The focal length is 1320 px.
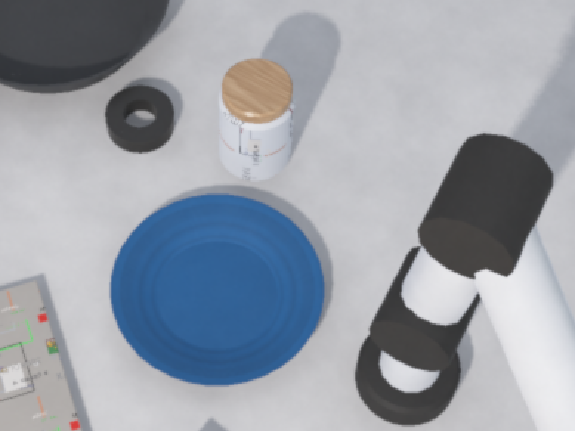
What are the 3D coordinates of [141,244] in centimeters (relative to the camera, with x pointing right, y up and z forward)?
(-13.2, -2.6, 119.1)

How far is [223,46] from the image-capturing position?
1.324 meters

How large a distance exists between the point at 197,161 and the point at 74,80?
15.1 cm

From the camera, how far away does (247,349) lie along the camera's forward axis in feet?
3.789

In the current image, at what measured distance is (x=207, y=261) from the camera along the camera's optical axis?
1199mm

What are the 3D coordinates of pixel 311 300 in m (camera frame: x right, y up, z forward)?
(0.021, -0.075, 1.170)

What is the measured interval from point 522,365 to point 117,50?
0.594 meters

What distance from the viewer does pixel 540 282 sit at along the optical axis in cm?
86.9

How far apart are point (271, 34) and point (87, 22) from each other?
0.185m

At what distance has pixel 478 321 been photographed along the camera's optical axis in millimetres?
1186

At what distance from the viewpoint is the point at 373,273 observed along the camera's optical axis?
3.953ft

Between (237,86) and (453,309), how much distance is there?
316 mm

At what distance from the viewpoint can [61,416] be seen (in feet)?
3.637

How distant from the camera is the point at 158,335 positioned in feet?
3.787
